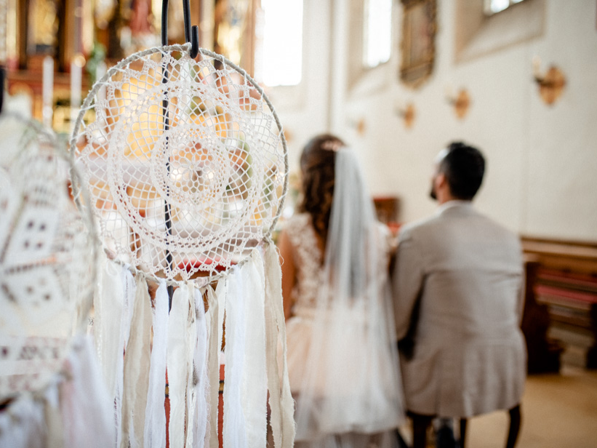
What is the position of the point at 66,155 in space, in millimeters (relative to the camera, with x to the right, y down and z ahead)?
(-278, -82, 513)

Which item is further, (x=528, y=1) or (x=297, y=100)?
(x=297, y=100)

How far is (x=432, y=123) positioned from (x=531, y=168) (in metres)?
1.66

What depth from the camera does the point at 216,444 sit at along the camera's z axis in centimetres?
81

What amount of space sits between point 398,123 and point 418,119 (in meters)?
0.48

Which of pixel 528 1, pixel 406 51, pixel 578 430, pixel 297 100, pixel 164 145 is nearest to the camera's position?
pixel 164 145

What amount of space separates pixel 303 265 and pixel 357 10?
23.2 feet

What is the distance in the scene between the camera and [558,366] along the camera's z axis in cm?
326

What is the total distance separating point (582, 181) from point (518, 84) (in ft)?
4.27

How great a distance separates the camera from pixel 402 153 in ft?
21.5

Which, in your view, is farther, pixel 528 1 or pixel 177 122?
pixel 528 1

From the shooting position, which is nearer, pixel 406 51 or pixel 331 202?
pixel 331 202

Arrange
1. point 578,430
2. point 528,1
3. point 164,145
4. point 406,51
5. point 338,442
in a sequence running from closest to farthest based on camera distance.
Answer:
point 164,145 < point 338,442 < point 578,430 < point 528,1 < point 406,51

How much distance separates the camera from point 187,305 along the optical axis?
786mm

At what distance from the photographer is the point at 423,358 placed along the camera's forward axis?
1.66 meters

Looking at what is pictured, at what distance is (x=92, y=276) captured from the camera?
550 millimetres

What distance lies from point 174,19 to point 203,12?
0.40m

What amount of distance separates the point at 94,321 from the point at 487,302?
1.39 metres

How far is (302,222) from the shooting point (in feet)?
5.65

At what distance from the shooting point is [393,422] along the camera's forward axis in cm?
160

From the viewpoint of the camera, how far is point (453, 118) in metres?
5.61

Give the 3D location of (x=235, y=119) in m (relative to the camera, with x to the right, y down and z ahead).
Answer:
(-0.12, -0.20, 0.82)

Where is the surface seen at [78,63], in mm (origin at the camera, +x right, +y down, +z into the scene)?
(-2640, -1927, 5143)
